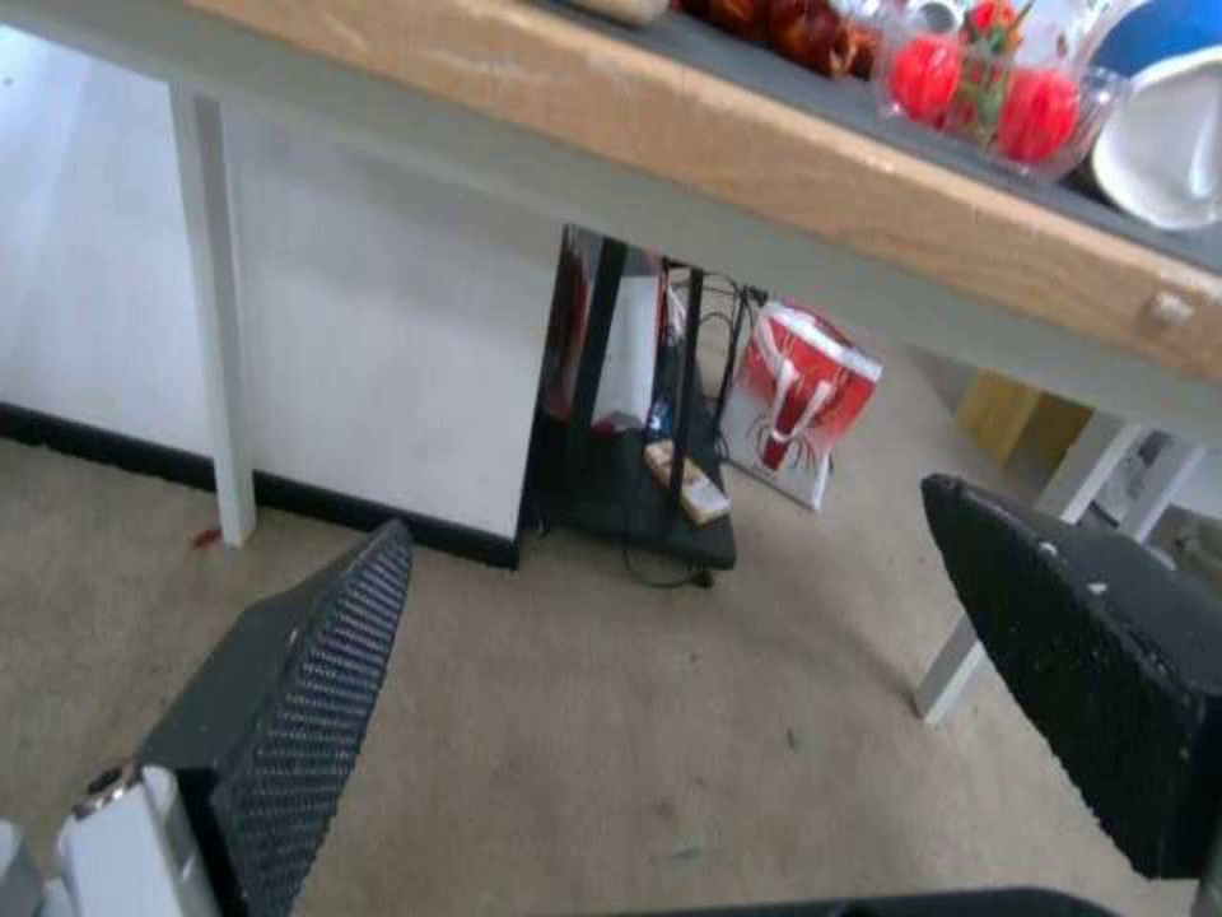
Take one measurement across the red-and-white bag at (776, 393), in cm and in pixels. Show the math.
Actual size ≈ 26.1 cm
Opposite edges: (737, 375), (848, 428)
Size in pixels = √((848 − 737)² + (428 − 375)²) = 123 px
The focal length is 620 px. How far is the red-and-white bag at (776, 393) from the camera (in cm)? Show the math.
Depth = focal length × actual size ÷ size in pixels = 620 × 26.1 ÷ 123 = 131.6 cm
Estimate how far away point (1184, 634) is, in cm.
6.9
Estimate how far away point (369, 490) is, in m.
1.000
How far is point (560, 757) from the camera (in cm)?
85.9
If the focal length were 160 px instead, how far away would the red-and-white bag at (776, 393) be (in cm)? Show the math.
Depth = focal length × actual size ÷ size in pixels = 160 × 26.1 ÷ 123 = 34.0 cm
